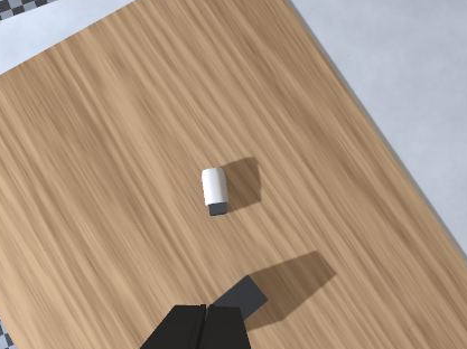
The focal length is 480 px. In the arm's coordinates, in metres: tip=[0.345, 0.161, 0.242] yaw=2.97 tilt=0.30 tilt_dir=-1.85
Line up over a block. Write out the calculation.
Block: at (242, 298)
Where the gripper would land: (222, 290)
Error right in the picture ≈ 0.019 m
Error up in the picture ≈ -0.006 m
Picture right, in the arm's axes = (cos(yaw), sin(yaw)) = (cos(2.97), sin(2.97)) = (-0.985, 0.171)
Picture up, in the arm's axes = (-sin(yaw), cos(yaw)) = (-0.171, -0.985)
Move = error right * picture right + error up * picture up = 0.019 * (-0.985, 0.171) + (-0.006) * (-0.171, -0.985) = (-0.018, 0.009) m
Target = tip + move = (0.345, 0.161) + (-0.018, 0.009) = (0.327, 0.170) m
Distance to move = sqrt((-0.018)^2 + 0.009^2) = 0.02012 m
Already lined up (within 0.02 m)? 0.02012 >= 0.02, so no
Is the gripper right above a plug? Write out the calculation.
Plug: at (215, 190)
Where the gripper would land: (222, 290)
Error right in the picture ≈ -0.010 m
Error up in the picture ≈ 0.094 m
Picture right, in the arm's axes = (cos(yaw), sin(yaw)) = (cos(2.97), sin(2.97)) = (-0.985, 0.171)
Picture up, in the arm's axes = (-sin(yaw), cos(yaw)) = (-0.171, -0.985)
Move = error right * picture right + error up * picture up = -0.010 * (-0.985, 0.171) + 0.094 * (-0.171, -0.985) = (-0.006, -0.094) m
Target = tip + move = (0.345, 0.161) + (-0.006, -0.094) = (0.339, 0.067) m
Distance to move = sqrt((-0.006)^2 + (-0.094)^2) = 0.094 m
Lined up (within 0.02 m)? 0.094 >= 0.02, so no
